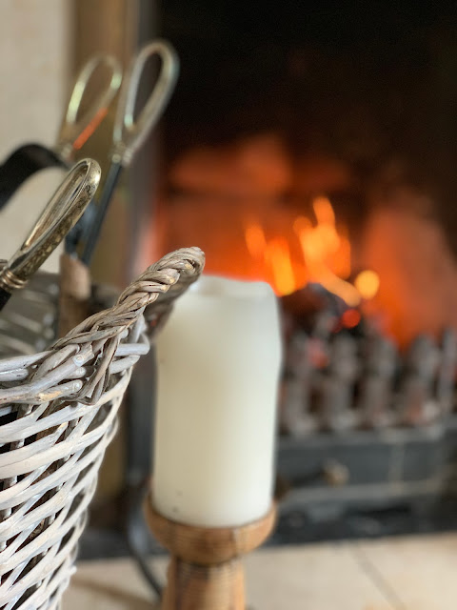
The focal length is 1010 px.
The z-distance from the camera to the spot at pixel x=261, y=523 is 64.7 centimetres.
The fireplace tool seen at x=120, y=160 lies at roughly 66.5 centimetres from the camera.
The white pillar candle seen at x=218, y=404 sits 63.5 centimetres from the camera.
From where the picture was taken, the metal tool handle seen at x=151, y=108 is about 66.8 centimetres away.
